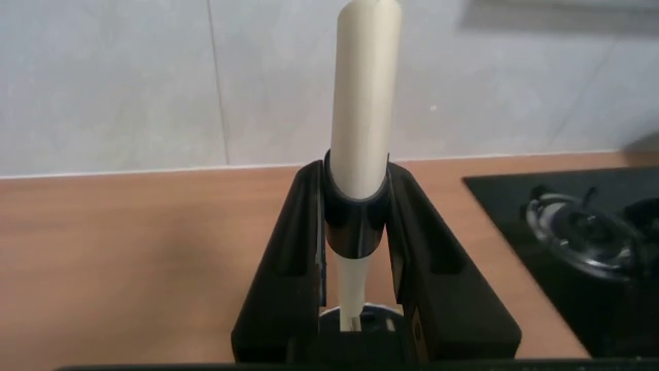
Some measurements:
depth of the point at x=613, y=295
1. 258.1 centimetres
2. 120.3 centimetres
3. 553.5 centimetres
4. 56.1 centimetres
4.
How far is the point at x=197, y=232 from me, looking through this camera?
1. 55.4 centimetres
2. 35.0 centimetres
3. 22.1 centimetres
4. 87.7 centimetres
1.
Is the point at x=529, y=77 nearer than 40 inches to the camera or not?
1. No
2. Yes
2.
